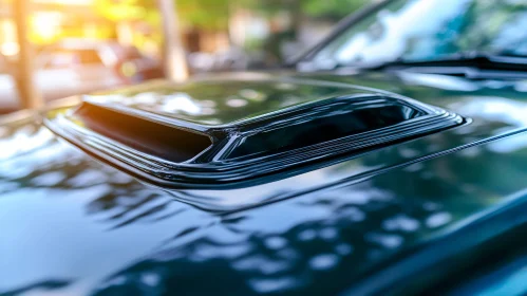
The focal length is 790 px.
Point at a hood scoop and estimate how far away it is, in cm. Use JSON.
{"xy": [242, 135], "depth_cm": 103.2}
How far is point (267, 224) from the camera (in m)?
0.875
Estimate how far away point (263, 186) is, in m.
0.949
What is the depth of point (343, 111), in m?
1.090
